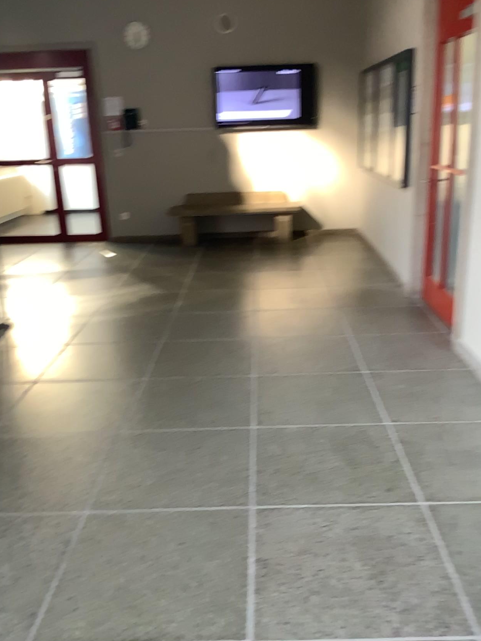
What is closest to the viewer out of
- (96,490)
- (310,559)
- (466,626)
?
(466,626)

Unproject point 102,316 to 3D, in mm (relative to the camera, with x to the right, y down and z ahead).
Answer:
(-1120, -32, 4985)

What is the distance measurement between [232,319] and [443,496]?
101 inches

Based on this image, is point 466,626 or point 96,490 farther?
point 96,490

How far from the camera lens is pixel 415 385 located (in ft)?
11.6

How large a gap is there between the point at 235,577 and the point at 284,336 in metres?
2.41

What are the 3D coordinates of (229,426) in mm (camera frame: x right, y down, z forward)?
(-57, 549, 3181)

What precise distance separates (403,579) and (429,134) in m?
3.65

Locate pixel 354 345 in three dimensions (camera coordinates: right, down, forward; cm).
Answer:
(78, 17, 419)

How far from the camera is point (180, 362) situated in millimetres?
4018

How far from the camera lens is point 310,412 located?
329 cm

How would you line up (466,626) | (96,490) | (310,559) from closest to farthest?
(466,626)
(310,559)
(96,490)

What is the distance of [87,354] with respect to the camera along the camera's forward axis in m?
4.23

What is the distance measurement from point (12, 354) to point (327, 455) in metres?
2.50

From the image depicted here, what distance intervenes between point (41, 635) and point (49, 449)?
1182 mm

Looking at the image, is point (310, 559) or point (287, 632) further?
point (310, 559)

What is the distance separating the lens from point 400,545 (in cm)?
224

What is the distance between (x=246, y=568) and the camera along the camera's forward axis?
2171 mm

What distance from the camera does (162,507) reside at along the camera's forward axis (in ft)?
8.32

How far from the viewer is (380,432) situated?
3.04 meters

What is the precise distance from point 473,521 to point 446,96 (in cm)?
323

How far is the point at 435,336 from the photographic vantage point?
14.2 ft
